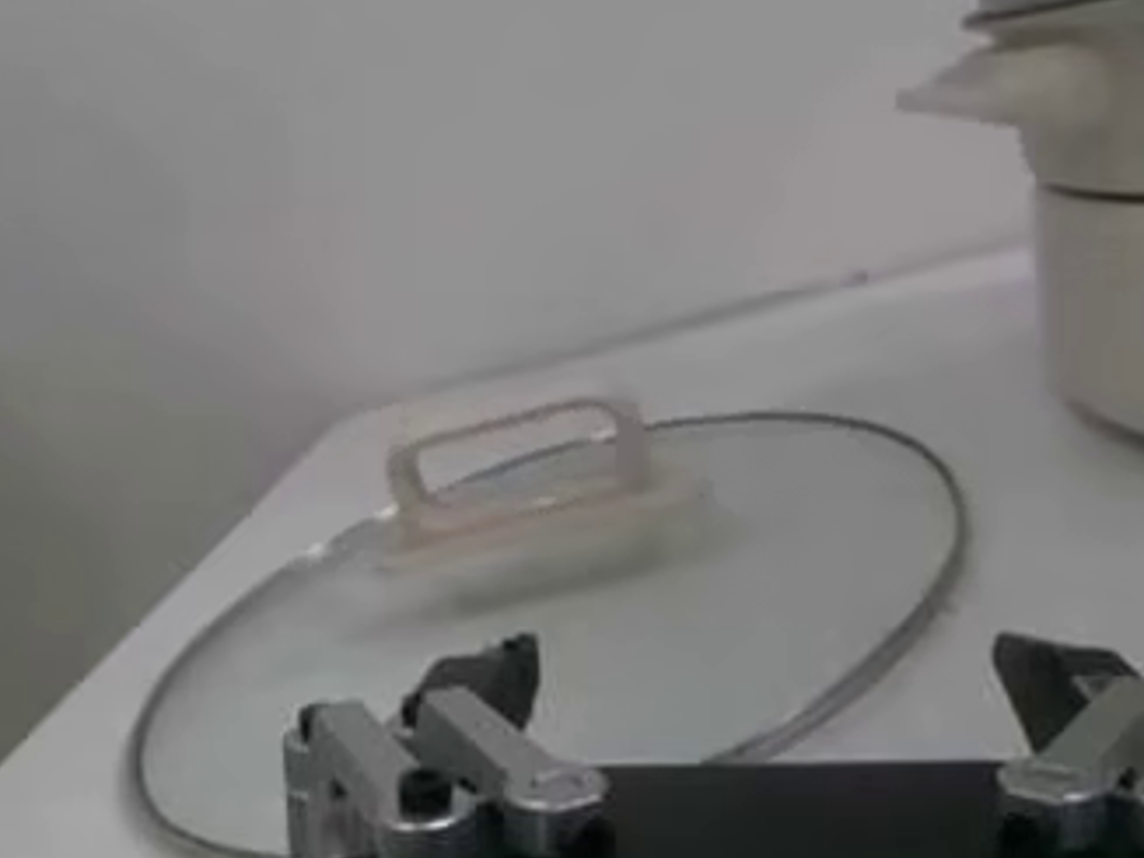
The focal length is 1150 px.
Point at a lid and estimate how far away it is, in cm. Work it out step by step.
Position in the image: (718, 555)
Edges: (153, 698), (961, 510)
Apparent size = √((961 − 153)² + (698 − 510)²) = 830 px
Real size ≈ 29.1 cm
Depth = focal length × real size / apparent size = 1150 × 29.1 / 830 = 40.3 cm
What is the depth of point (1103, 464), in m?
0.391
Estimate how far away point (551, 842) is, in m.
0.156
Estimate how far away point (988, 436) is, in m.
0.439
